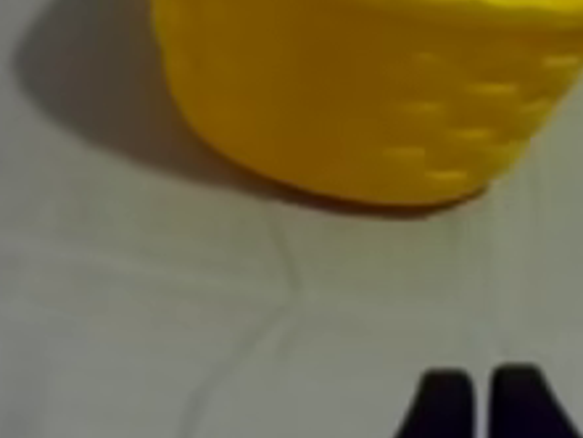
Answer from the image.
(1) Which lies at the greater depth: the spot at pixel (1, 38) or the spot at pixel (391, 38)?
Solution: Between the spot at pixel (1, 38) and the spot at pixel (391, 38), the more distant from the lens is the spot at pixel (1, 38).
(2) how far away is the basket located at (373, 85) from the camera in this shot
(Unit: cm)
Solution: In camera coordinates, the basket located at (373, 85) has a depth of 36 cm.
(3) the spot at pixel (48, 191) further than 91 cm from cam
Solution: no
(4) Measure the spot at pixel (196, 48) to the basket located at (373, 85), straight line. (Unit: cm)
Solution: Going straight from the spot at pixel (196, 48) to the basket located at (373, 85) covers 7 cm.
